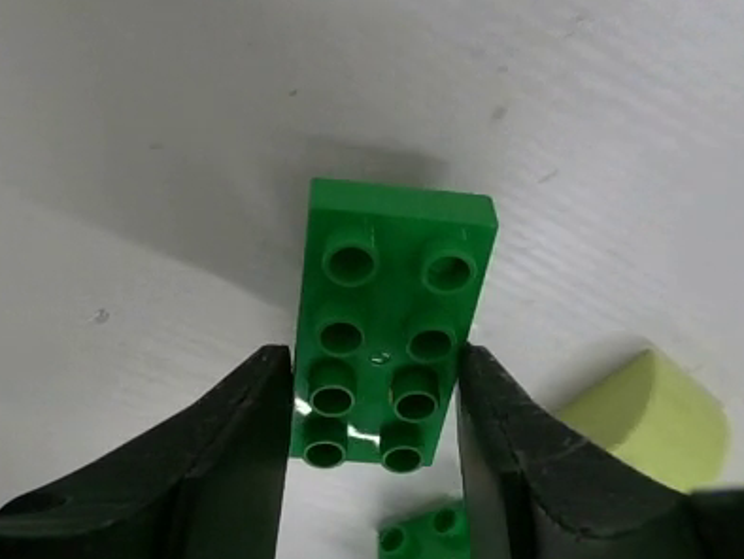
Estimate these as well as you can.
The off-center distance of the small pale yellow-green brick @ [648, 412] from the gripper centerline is 6.1 centimeters right.
